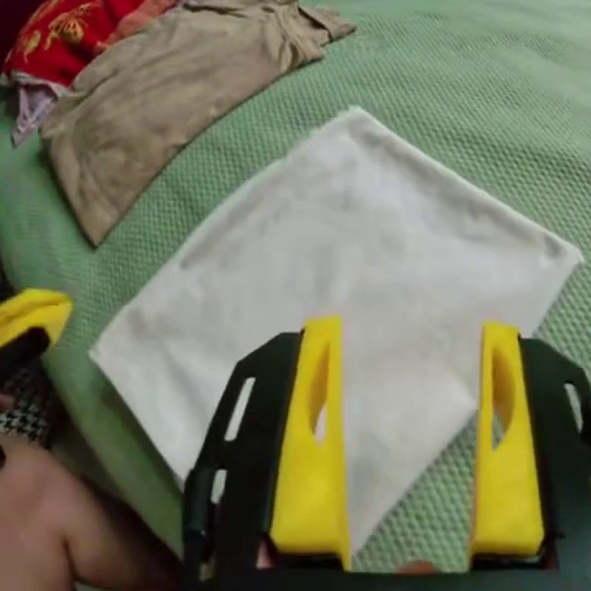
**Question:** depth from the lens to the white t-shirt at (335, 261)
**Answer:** 32.0 cm

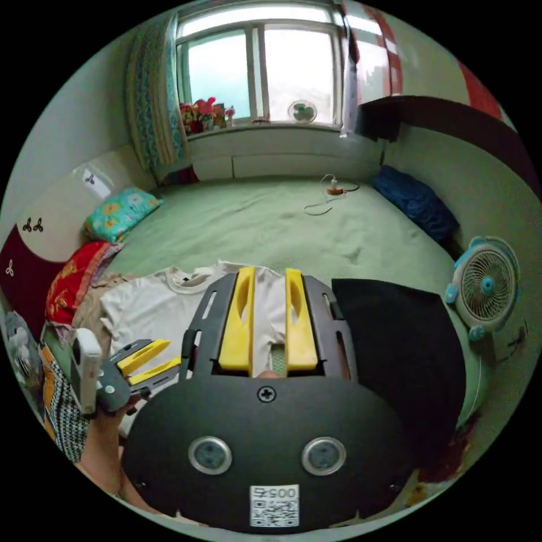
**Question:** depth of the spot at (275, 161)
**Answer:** 132.5 cm

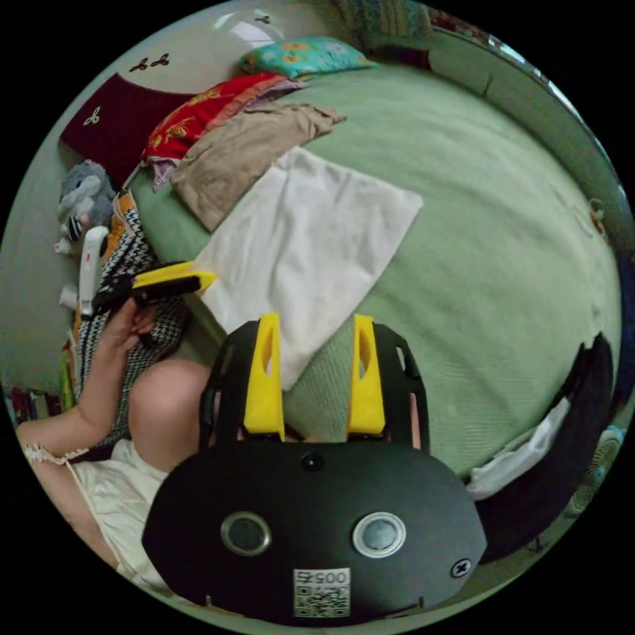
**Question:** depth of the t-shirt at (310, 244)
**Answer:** 28.1 cm

